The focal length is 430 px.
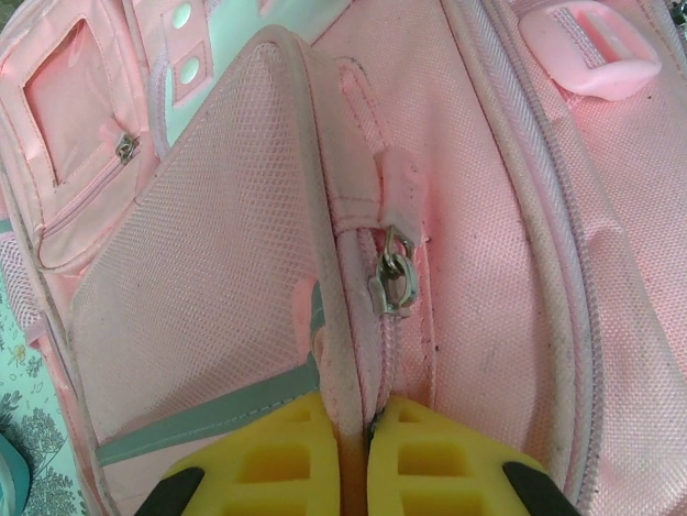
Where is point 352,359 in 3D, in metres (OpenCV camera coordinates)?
(0.002, 0.018, 0.076)

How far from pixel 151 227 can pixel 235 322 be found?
66mm

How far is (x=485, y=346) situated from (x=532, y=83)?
0.219ft

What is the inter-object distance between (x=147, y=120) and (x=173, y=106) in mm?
27

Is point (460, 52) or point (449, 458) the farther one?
point (460, 52)

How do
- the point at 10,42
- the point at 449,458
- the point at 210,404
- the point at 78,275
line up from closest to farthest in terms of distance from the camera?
1. the point at 449,458
2. the point at 210,404
3. the point at 78,275
4. the point at 10,42

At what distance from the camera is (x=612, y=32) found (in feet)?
0.37

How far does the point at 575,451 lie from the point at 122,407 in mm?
191

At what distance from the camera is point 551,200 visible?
96 mm

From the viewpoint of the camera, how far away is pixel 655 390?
93 millimetres

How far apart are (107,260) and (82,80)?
4.95 inches

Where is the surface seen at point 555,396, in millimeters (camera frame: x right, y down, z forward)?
(46, 30, 92)

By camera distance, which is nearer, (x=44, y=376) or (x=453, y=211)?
(x=453, y=211)

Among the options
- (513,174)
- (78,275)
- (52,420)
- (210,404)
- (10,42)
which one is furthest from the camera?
(52,420)

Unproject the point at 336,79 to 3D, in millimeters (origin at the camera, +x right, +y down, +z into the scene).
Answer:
(-2, -47, 114)

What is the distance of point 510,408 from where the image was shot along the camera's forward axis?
0.311 feet

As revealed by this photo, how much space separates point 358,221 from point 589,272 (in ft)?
0.17

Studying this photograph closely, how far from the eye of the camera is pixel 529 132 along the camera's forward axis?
0.10 meters

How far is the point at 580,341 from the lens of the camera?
0.09 metres

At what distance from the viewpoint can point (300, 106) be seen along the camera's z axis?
9.7cm

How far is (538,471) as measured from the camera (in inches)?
2.40

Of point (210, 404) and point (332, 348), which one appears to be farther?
point (210, 404)

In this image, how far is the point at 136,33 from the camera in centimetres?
22.5
